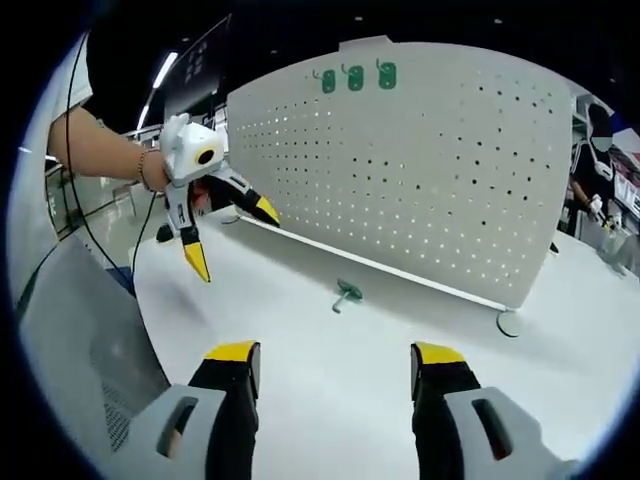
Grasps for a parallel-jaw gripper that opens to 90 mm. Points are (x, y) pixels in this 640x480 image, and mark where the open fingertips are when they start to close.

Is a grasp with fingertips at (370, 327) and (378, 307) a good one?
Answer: No

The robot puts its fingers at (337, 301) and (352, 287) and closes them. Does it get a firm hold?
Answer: Yes

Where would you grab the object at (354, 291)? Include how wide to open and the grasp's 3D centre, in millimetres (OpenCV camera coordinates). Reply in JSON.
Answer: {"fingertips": [[348, 308], [353, 281]], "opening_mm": 60, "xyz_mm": [29, 70, 301]}

